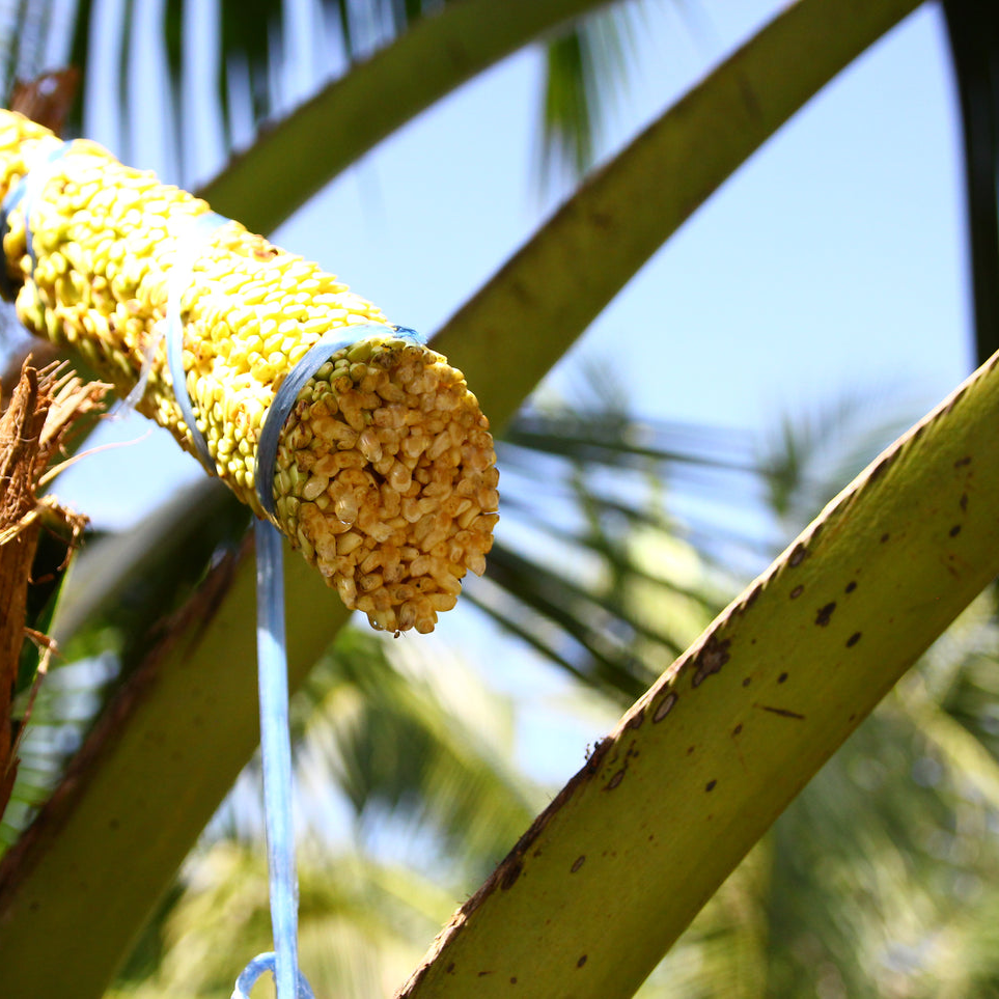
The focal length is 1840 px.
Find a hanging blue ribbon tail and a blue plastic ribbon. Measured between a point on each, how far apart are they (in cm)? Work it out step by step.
Hanging blue ribbon tail: pixel (276, 759), depth ≈ 69.3 cm
Blue plastic ribbon: pixel (294, 393), depth ≈ 67.4 cm
Offset across the image ≈ 13.7 cm
Depth offset = 69.3 - 67.4 = 1.9 cm
Distance = sqrt(offset across the image^2 + depth offset^2) = sqrt(13.7^2 + 1.9^2) = 13.8 cm
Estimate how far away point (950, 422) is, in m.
0.737
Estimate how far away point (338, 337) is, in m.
0.681
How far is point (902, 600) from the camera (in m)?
0.732
